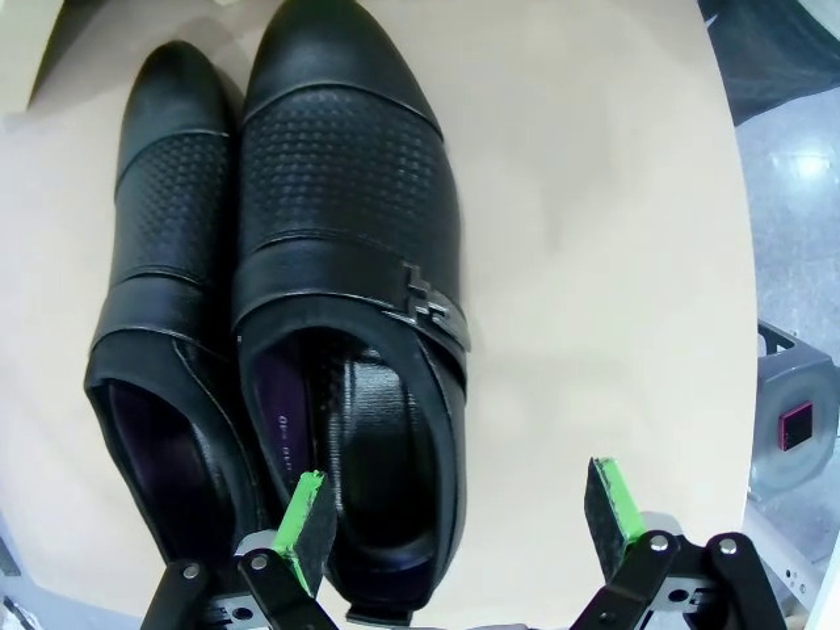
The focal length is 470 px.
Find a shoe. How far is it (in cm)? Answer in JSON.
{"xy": [351, 324], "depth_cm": 13.1}
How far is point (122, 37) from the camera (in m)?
0.22
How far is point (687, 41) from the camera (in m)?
0.20
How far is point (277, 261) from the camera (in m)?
0.14
